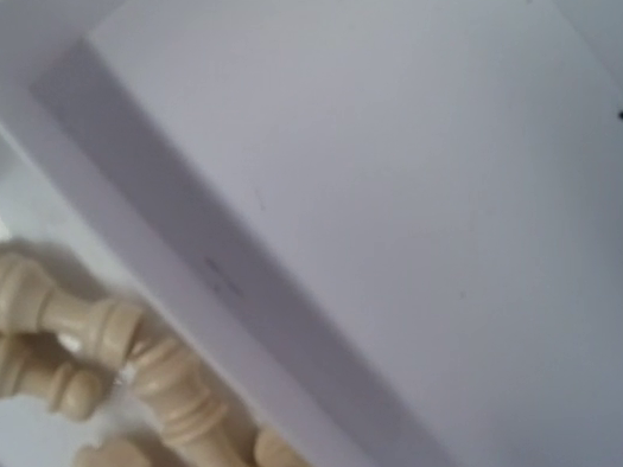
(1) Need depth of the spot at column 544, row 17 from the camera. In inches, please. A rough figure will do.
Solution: 5
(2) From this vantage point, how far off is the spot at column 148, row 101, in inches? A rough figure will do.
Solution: 5
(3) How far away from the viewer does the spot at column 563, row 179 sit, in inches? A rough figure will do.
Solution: 5
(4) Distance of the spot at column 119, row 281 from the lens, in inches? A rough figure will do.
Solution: 5
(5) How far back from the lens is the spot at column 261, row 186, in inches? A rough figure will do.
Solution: 5
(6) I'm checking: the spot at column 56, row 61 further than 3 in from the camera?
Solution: Yes.
